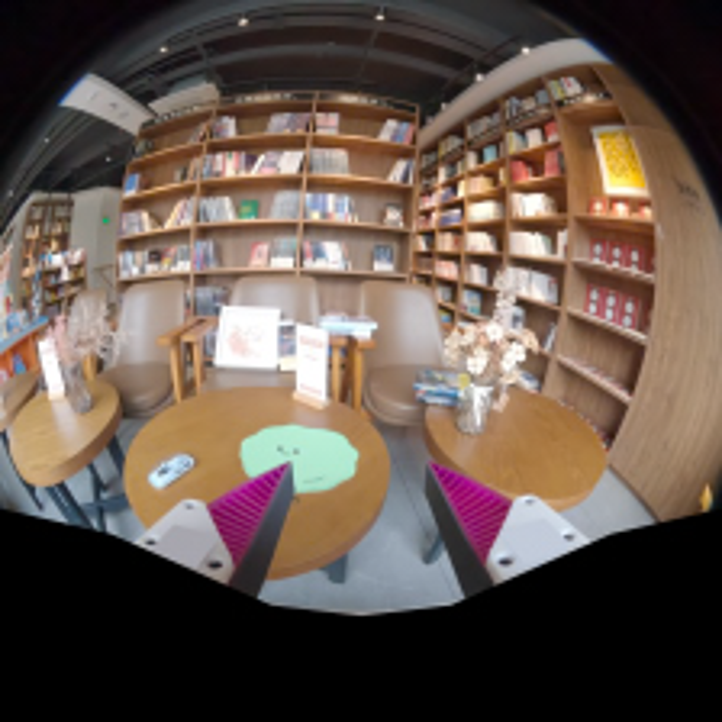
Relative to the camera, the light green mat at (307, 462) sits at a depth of 0.54 meters.
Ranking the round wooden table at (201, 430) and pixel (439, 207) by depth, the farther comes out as pixel (439, 207).
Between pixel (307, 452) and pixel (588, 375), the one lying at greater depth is pixel (588, 375).
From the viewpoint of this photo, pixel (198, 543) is 0.07 meters away.
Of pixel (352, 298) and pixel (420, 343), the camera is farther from pixel (352, 298).
